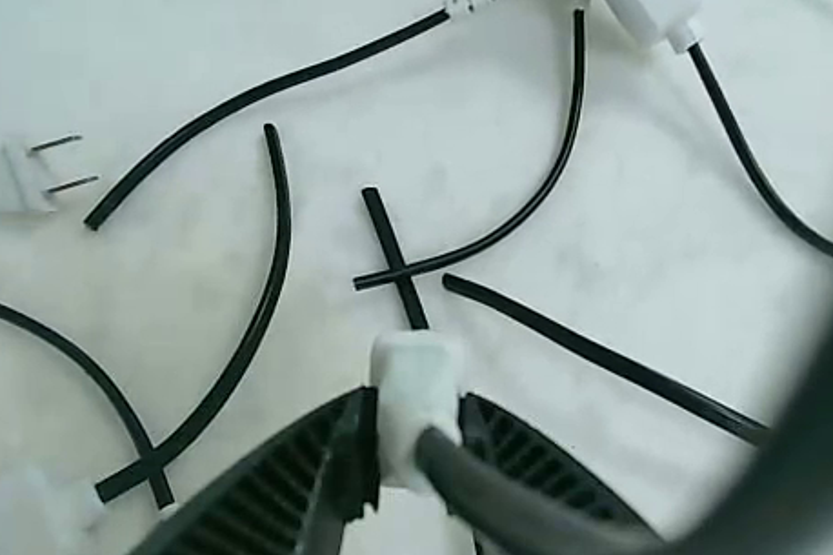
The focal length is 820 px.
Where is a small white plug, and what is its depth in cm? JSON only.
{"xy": [11, 179], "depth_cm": 23.9}
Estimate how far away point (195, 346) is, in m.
0.23
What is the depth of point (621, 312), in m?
0.23
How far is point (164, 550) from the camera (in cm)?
9.0
